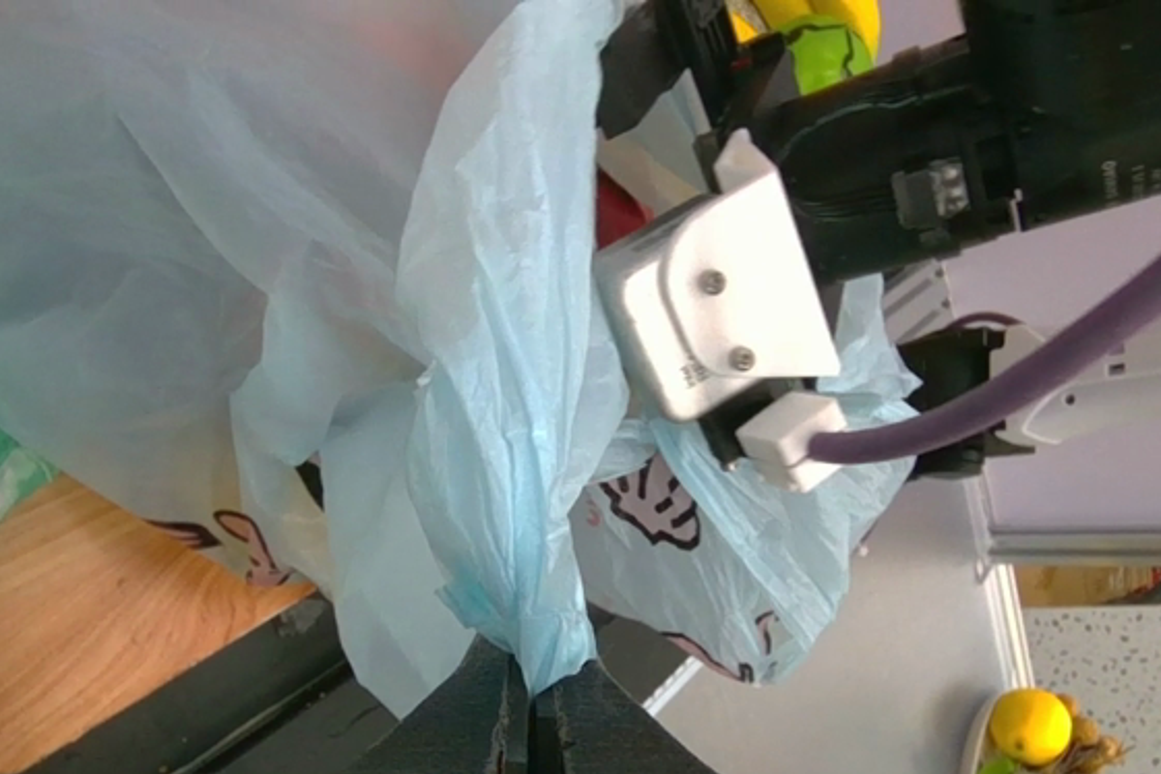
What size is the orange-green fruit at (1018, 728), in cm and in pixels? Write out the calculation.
Physical size ≈ 6.9 cm
Endpoints: (990, 728), (1070, 728)
Apparent size = 1070 − 990 = 80 px
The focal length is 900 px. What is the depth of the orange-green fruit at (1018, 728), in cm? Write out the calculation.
Depth = focal length × physical size / apparent size = 900 × 6.9 / 80 = 77.6 cm
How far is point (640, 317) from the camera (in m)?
0.196
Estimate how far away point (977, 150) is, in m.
0.229
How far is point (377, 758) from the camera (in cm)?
8.0
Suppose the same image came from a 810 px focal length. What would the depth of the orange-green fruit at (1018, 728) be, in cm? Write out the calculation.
Depth = focal length × physical size / apparent size = 810 × 6.9 / 80 = 69.9 cm
